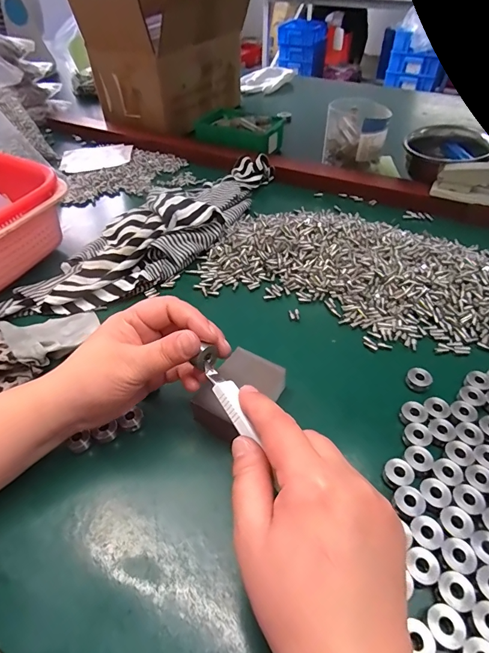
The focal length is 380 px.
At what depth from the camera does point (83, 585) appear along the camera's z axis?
22.7 centimetres

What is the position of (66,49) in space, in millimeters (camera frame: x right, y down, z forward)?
(-454, -708, 961)

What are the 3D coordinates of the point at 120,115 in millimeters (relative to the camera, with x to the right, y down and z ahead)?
(-243, -413, 736)

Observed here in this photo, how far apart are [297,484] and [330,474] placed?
0.052ft

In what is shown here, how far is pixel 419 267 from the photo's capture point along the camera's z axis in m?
0.421

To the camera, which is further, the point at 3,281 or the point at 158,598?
the point at 3,281

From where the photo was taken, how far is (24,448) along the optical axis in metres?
0.242

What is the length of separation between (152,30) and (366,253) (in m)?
0.576

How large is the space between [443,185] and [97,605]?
0.588m

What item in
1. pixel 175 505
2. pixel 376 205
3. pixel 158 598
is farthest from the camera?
pixel 376 205

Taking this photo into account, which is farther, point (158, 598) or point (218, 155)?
point (218, 155)

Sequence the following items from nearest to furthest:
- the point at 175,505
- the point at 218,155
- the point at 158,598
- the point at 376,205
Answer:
1. the point at 158,598
2. the point at 175,505
3. the point at 376,205
4. the point at 218,155

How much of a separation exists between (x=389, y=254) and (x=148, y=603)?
40.4cm

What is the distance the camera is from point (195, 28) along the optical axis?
0.671 meters

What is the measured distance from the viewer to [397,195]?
0.551 metres

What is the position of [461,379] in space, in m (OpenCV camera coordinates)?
(0.192, 0.047, 0.333)

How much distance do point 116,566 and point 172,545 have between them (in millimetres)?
36

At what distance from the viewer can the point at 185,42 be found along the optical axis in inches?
26.82

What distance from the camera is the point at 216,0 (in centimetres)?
65.1

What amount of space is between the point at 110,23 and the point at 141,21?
60 mm

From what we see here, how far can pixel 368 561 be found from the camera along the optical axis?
161mm

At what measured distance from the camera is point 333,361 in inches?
14.09

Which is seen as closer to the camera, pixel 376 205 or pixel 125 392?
pixel 125 392
